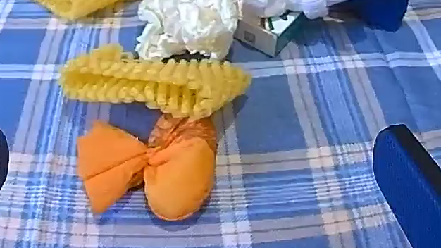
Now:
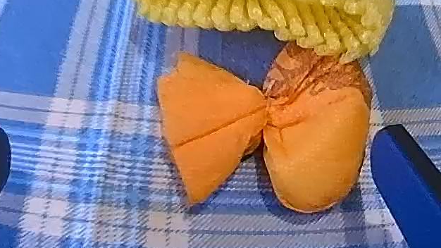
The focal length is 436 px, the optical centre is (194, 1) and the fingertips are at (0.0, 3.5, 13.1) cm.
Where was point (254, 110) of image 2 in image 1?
[136, 155]
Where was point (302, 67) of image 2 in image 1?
[170, 126]
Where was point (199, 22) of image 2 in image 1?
[101, 99]
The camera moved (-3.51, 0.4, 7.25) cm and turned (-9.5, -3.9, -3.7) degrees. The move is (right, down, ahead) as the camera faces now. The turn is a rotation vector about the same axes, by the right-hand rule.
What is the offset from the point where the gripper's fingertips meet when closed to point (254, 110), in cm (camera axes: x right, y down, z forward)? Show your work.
In image 1: (136, 155)
Lens distortion: too large to triangulate
Depth: about 12.8 cm
Right of the camera = (x - centre x) * depth / focal length = (254 - 194) * 12.8 / 436 = 1.8 cm
Down from the camera = (y - centre y) * depth / focal length = (110 - 1) * 12.8 / 436 = 3.2 cm
From the fingertips = (right, down, depth) - fingertips = (1.8, 3.2, 12.8) - (0.0, 3.5, 13.1) = (1.8, -0.3, -0.3) cm
Between the fingers? yes
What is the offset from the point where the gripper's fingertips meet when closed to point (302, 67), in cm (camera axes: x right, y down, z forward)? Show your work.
In image 1: (170, 126)
Lens distortion: small
Corrected for the turn = (170, 126) rotated by (9.5, 3.9, 3.7) degrees = (195, 50)
Disparity in x = 195 - 302 = -107 px
Pixels from centre = 195 - 194 = 1 px
Depth = (focal length * move right - pixels from centre * move ahead) / disparity = (436 * (-3.51) - 1 * 7.25) / (-107) = (-1530.36 - 7.25) / (-107) = -1537.61 / (-107) = 14.4 cm
Right of the camera = (x - centre x) * depth / focal length = (302 - 194) * 14.4 / 436 = 3.6 cm
Down from the camera = (y - centre y) * depth / focal length = (67 - 1) * 14.4 / 436 = 2.2 cm
From the fingertips = (right, down, depth) - fingertips = (3.6, 2.2, 14.4) - (0.0, 3.5, 13.1) = (3.6, -1.3, 1.3) cm
Between the fingers? no
